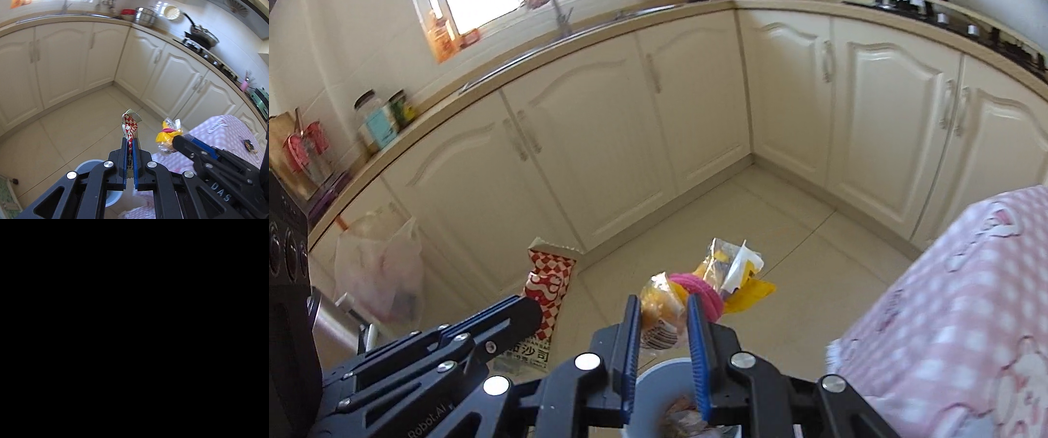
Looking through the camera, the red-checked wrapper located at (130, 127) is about 5 in away.
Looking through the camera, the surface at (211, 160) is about 3 in away.
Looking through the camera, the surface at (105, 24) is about 29 in away.
